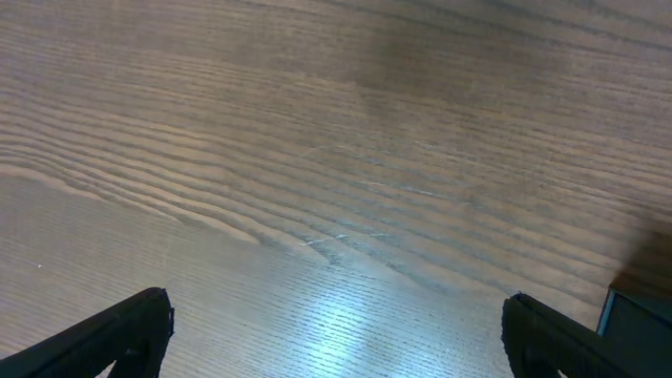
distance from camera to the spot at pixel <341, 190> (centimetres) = 27.2
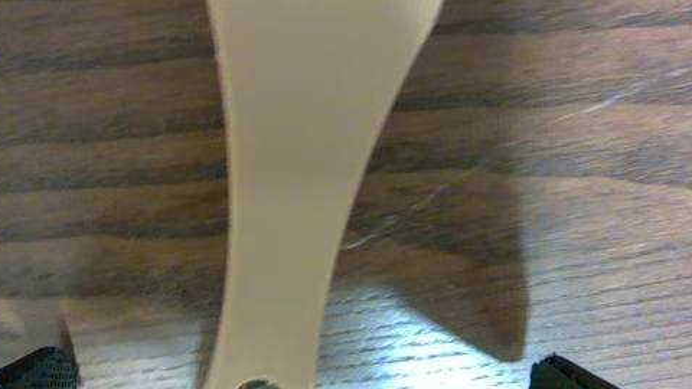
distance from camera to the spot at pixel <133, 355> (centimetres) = 9.4
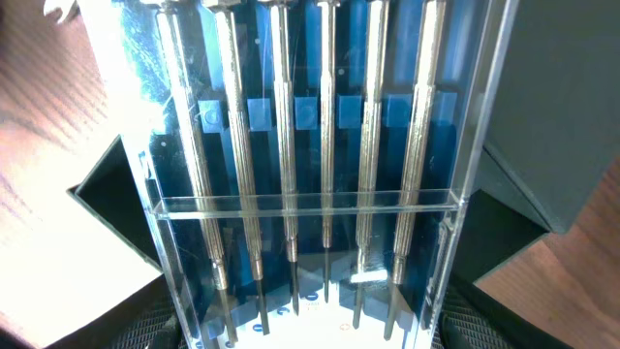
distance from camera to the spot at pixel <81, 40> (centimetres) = 22.9
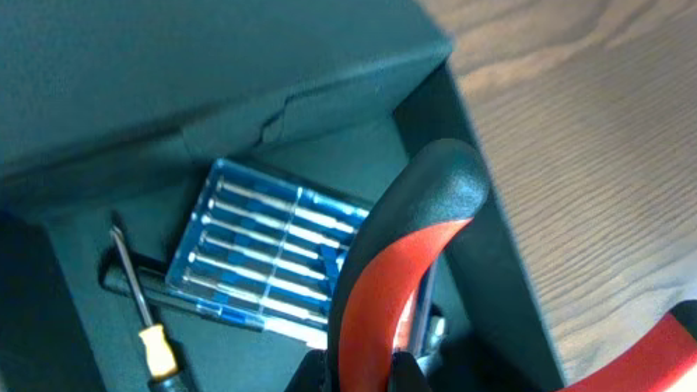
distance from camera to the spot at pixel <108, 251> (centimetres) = 22.9
